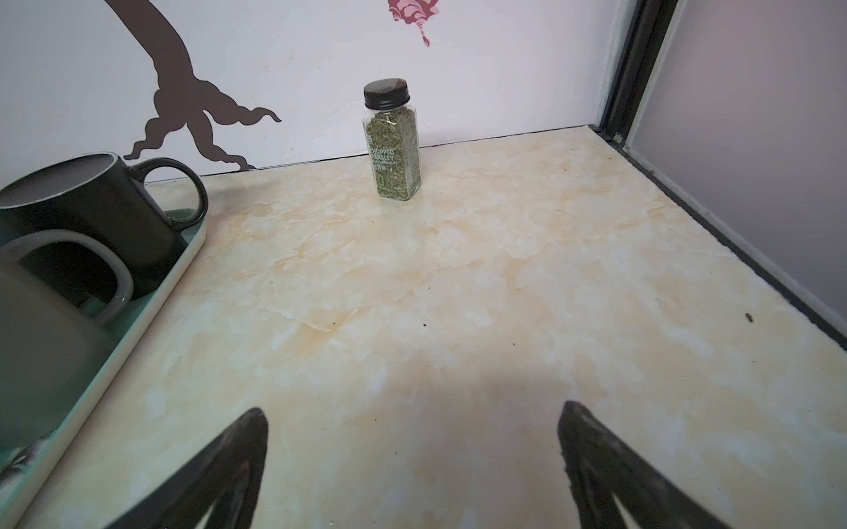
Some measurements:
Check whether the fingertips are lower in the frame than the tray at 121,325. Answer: Yes.
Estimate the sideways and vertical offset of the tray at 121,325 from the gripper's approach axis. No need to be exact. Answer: To center the tray at 121,325 on the tool axis, the gripper moves 0.24 metres to the left and 0.07 metres down.
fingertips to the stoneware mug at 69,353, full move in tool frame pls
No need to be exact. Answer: Move the gripper 0.23 metres to the left, 0.06 metres down and 0.09 metres forward.
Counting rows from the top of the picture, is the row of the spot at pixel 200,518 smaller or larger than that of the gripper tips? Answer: The row number is larger for the spot at pixel 200,518.
